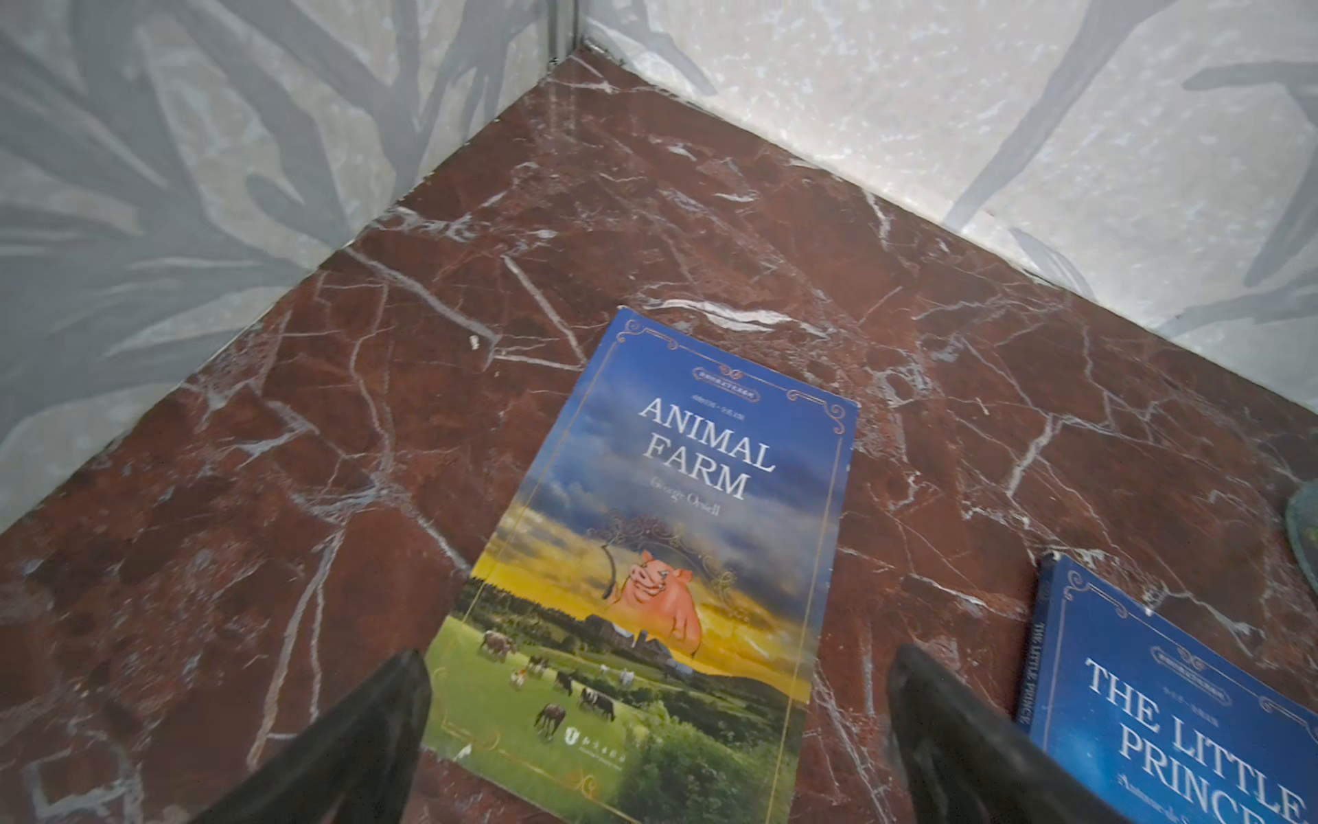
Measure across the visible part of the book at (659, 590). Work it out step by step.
True size ~ 14.7 cm
Edges: (498, 524), (815, 654)
Size in the image = sqrt((815 - 498)**2 + (654 - 524)**2) = 343 px
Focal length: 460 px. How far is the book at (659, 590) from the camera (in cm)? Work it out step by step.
Depth = focal length * true size / size in the image = 460 * 14.7 / 343 = 19.7 cm
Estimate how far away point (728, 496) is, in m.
0.23
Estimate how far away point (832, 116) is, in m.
0.41
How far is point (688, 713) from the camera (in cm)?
18.3
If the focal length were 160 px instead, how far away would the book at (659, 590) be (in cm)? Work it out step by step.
Depth = focal length * true size / size in the image = 160 * 14.7 / 343 = 6.9 cm
